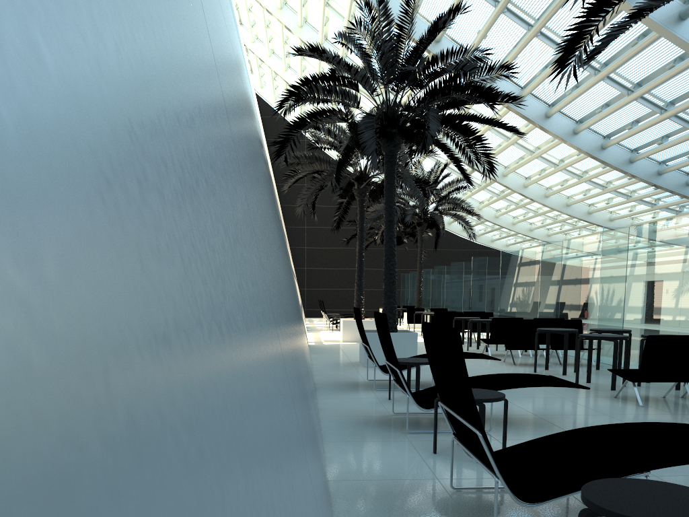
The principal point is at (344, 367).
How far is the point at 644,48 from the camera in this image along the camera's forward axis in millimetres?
12238

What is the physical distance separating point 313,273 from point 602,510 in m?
34.0

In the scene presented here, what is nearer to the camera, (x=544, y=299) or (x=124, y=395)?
(x=124, y=395)

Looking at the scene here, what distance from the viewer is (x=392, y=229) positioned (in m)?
11.3

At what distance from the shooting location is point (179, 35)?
3.38ft

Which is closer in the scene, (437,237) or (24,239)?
(24,239)

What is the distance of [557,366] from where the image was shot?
11353mm

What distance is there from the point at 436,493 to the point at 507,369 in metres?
7.24

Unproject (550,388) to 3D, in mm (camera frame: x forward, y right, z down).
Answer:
(8555, 2998, 307)

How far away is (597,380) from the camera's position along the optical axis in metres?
9.44

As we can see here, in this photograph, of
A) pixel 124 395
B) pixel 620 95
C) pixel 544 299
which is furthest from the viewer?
pixel 620 95

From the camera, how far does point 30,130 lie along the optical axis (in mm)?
282

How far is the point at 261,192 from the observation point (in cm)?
372

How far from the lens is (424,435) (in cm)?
560

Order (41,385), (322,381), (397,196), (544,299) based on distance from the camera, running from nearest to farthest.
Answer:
(41,385) < (322,381) < (544,299) < (397,196)

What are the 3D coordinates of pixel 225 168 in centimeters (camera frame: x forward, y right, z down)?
(137, -28, -47)

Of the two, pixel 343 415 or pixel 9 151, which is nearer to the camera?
pixel 9 151

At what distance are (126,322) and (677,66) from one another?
50.3ft

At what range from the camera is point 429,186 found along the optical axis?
1747cm

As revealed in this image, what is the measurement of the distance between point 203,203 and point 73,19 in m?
0.45

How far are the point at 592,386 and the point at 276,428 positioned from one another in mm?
8510

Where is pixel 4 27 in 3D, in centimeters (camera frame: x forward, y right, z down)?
(28, -16, -16)

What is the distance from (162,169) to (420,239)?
2460cm
